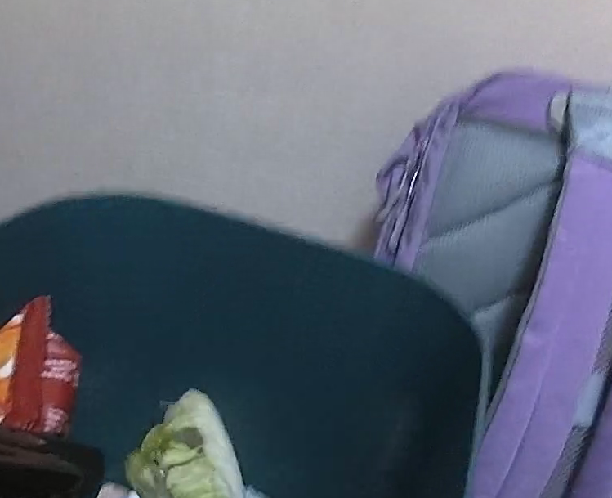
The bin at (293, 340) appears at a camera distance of 303 millimeters.
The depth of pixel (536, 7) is 422 millimeters.
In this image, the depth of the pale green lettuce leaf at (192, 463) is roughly 128 millimeters.
